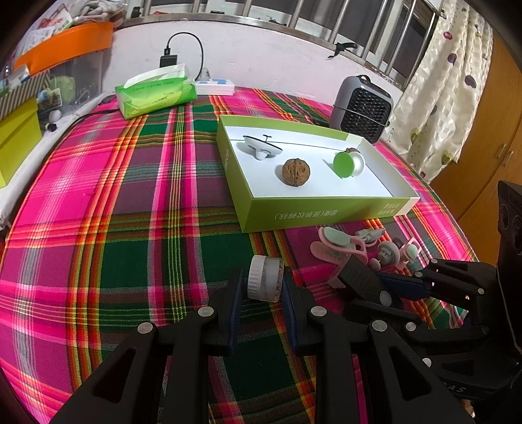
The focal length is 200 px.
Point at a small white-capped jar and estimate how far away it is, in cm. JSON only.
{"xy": [265, 278], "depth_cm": 10.8}
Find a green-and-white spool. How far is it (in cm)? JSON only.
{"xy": [347, 163], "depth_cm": 22.3}
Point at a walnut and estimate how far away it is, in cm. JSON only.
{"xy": [296, 172], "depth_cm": 18.6}
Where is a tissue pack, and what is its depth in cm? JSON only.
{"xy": [157, 95], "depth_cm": 24.8}
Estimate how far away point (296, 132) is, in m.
0.25
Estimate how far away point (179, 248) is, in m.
0.13
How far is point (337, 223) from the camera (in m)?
0.18
